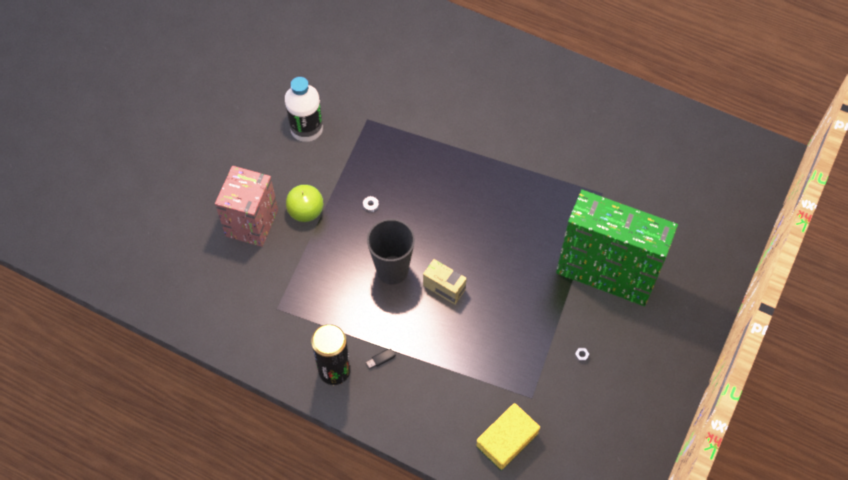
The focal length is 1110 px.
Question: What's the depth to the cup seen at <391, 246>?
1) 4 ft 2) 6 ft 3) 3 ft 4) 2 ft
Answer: 2)

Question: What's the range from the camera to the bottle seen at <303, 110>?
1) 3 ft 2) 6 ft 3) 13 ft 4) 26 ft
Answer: 2)

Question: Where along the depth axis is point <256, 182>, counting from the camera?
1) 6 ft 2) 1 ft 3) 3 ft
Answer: 1)

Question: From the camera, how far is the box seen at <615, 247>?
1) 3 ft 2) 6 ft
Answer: 2)

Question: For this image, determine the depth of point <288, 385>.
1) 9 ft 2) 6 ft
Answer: 2)

